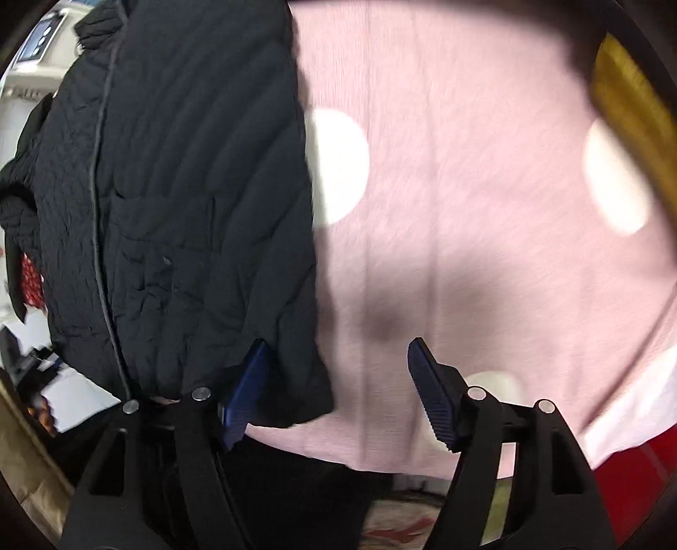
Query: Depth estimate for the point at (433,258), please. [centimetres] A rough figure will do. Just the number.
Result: 16
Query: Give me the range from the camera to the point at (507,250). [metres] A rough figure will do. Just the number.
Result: 0.15
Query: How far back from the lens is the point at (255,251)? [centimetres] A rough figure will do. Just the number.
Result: 16
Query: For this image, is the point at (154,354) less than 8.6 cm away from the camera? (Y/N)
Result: N
